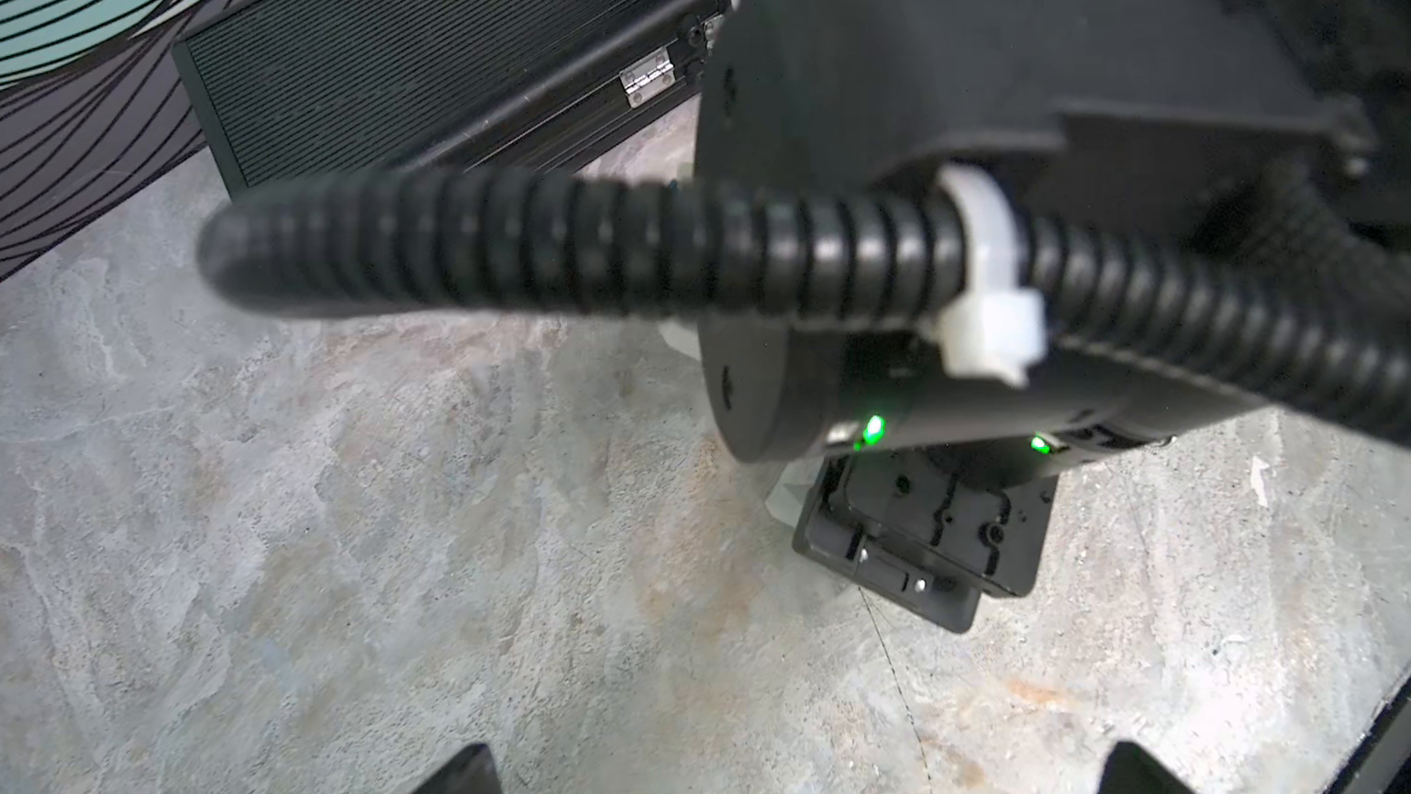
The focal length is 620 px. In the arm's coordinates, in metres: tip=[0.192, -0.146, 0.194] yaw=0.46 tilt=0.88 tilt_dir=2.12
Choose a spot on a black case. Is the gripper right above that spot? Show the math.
Black case: at (451, 43)
Spot straight below the gripper: (845, 719)
Gap right in the picture ~ -0.215 m
Gap up in the picture ~ 0.336 m
Picture right, in the arm's axes = (cos(yaw), sin(yaw)) = (cos(0.46), sin(0.46)) = (0.896, 0.444)
Picture up, in the arm's axes = (-sin(yaw), cos(yaw)) = (-0.444, 0.896)
Move = gap right * picture right + gap up * picture up = -0.215 * (0.896, 0.444) + 0.336 * (-0.444, 0.896) = (-0.342, 0.206) m
Goal = tip + move = (0.192, -0.146) + (-0.342, 0.206) = (-0.150, 0.060) m
Length of the move = sqrt((-0.342)**2 + 0.206**2) = 0.399 m
Lined up (within 0.02 m)? 0.399 >= 0.02, so no
